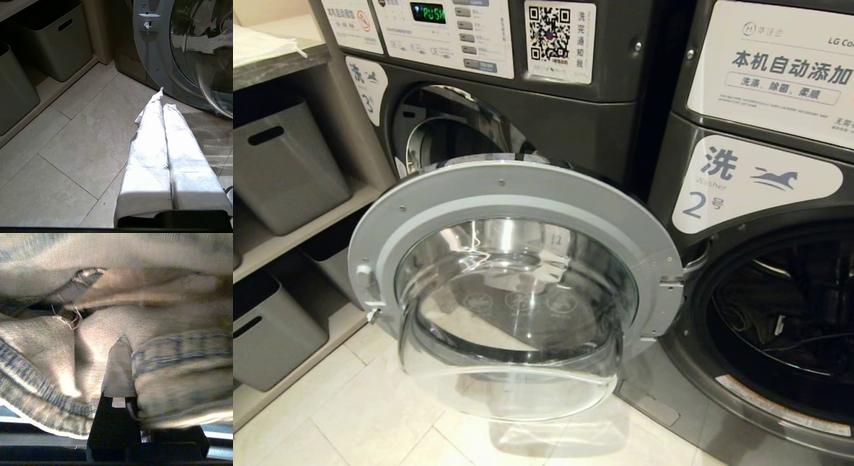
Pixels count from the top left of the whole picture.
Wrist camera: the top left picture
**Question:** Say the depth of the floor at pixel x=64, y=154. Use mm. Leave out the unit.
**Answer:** 956

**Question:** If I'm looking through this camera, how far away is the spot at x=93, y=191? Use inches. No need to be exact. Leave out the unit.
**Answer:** 33

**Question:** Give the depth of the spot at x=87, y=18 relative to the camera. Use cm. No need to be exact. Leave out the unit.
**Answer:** 101

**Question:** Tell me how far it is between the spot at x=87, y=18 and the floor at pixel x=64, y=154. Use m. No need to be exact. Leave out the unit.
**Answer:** 0.63

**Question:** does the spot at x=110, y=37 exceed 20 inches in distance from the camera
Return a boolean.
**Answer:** True

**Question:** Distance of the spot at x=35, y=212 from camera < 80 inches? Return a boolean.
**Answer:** True

